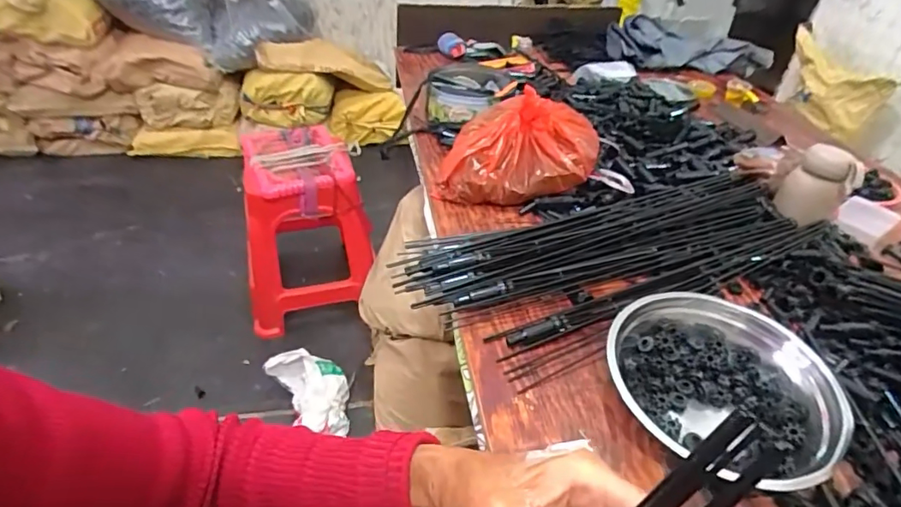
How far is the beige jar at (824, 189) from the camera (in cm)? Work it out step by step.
Edge pixels: (842, 149), (796, 224)
Actual size: about 12.7 cm
Size in the image = sqrt((842 - 796)^2 + (224 - 149)^2) = 88 px
Focal length: about 510 px
Distance from the camera = focal length * actual size / size in the image = 510 * 12.7 / 88 = 73.6 cm
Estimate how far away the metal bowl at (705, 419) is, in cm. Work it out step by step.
Edge pixels: (606, 337), (851, 438)
Actual size: about 27.2 cm
Size in the image = sqrt((851 - 606)^2 + (438 - 337)^2) = 265 px
Distance from the camera = focal length * actual size / size in the image = 510 * 27.2 / 265 = 52.3 cm
